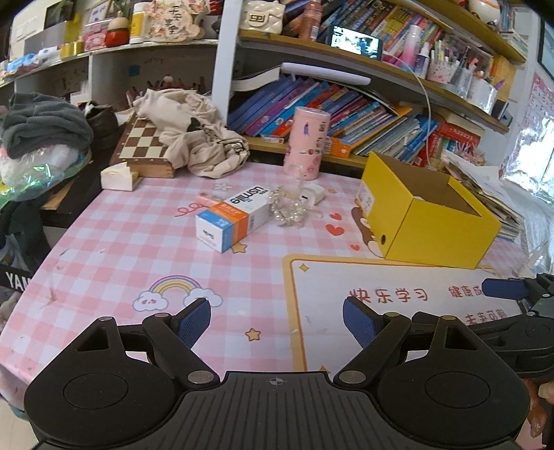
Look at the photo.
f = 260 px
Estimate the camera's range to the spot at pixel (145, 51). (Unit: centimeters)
64 cm

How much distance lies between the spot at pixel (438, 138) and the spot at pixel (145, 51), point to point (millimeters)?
1044 mm

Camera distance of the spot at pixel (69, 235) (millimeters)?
319 mm

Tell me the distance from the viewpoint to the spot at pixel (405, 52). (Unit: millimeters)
504 mm

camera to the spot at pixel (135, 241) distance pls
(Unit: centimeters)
34 cm

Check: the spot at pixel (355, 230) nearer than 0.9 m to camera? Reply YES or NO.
YES

